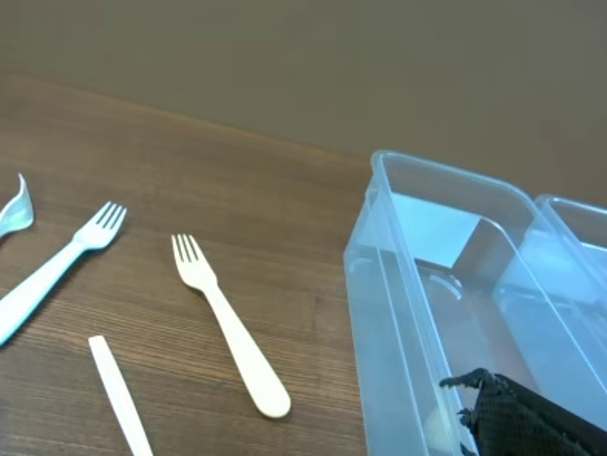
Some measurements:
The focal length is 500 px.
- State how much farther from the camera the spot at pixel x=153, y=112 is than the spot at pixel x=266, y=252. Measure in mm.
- about 157 mm
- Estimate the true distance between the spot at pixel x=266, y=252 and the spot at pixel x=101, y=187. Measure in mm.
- about 157 mm
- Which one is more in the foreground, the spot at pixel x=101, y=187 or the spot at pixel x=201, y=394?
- the spot at pixel x=201, y=394
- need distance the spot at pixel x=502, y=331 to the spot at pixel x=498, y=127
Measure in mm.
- about 295 mm
